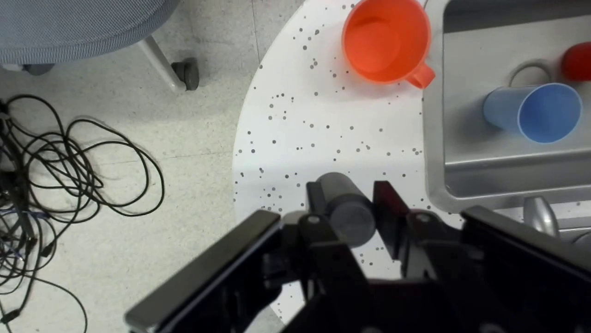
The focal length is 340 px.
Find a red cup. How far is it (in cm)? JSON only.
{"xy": [575, 66], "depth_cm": 30.4}
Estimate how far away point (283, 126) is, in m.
0.271
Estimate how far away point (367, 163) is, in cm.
27.4
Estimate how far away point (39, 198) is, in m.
0.886
